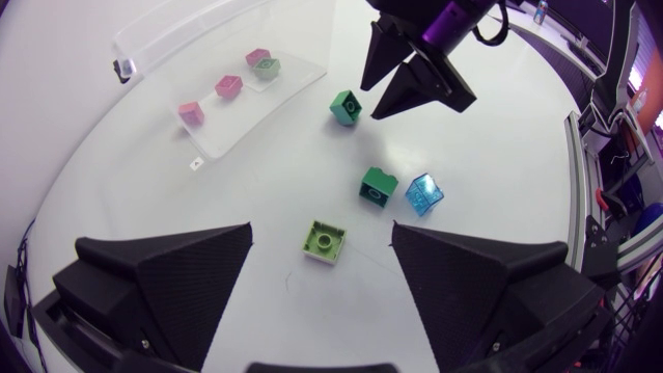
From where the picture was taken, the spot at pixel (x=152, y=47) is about 10.8 centimetres away.
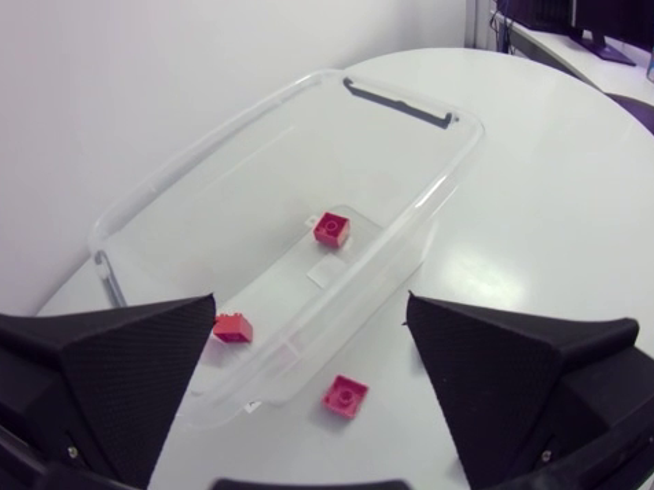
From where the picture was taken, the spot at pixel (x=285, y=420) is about 26.5 centimetres away.
